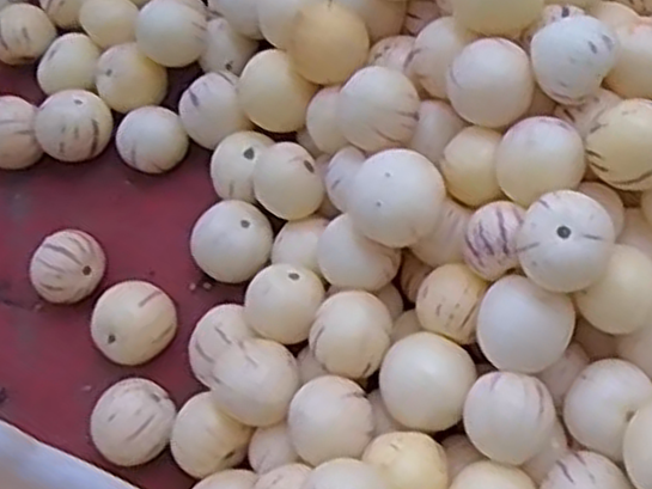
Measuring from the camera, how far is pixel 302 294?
0.53 metres

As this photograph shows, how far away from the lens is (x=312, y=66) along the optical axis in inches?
21.51

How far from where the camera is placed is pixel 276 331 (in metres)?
0.53

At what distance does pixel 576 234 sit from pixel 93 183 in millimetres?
370

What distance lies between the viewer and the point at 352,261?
517 mm

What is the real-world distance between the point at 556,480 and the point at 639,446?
46mm

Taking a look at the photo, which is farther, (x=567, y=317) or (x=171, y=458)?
(x=171, y=458)

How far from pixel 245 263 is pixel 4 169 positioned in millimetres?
217

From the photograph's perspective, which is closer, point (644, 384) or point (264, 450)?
point (644, 384)

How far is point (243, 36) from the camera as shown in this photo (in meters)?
0.61

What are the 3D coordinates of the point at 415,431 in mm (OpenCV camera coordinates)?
(49, 102, 480)

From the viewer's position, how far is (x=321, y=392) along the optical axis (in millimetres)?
481

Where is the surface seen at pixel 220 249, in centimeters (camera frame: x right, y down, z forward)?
(-6.6, 0.3, 56.0)

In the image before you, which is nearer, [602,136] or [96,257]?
[602,136]

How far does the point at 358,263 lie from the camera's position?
1.691ft

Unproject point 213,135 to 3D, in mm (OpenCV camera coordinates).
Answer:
(-77, -75, 607)

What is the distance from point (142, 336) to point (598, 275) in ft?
0.93

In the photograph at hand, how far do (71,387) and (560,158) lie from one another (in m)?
0.35

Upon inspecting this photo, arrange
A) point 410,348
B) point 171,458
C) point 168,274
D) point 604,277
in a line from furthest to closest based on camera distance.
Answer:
point 168,274
point 171,458
point 410,348
point 604,277

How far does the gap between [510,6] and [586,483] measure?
0.868 ft

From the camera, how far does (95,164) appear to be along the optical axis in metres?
0.66

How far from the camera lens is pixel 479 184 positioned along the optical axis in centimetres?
50.1

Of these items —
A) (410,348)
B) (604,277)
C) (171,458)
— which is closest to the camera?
(604,277)
